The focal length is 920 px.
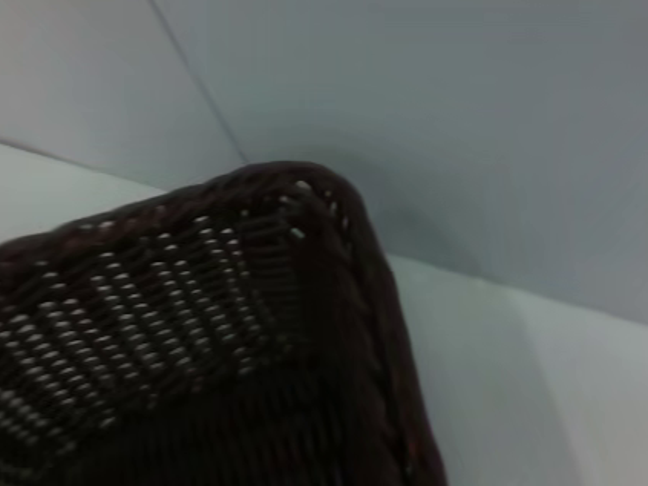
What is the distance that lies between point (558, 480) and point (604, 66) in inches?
6.86

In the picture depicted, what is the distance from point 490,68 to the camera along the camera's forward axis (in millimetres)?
289

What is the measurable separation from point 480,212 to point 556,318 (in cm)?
6.8

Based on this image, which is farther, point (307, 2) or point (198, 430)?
point (198, 430)

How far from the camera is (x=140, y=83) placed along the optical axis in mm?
418

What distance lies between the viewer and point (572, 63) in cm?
27.1

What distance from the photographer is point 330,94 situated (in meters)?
0.347

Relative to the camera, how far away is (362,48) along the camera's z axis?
1.024ft

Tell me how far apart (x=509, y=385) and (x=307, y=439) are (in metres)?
0.093

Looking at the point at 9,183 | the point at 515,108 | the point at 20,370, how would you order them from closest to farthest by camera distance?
1. the point at 515,108
2. the point at 20,370
3. the point at 9,183

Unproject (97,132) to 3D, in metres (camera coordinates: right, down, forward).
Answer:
(-0.122, -0.060, 0.498)

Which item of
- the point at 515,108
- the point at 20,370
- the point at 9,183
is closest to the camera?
the point at 515,108

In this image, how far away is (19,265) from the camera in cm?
37.8

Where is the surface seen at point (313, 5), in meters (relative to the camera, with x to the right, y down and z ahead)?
(-0.004, -0.078, 0.305)

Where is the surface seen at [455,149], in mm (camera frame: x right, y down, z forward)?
(48, -34, 339)

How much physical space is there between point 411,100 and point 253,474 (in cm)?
19.1

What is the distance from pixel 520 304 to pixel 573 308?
2.3 centimetres

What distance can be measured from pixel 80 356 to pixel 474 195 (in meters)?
0.196

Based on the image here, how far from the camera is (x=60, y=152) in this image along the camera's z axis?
1.825 feet

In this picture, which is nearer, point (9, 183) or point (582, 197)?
point (582, 197)

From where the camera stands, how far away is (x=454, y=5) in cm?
27.3

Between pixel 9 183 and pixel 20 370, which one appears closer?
pixel 20 370

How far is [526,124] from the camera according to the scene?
30.6cm
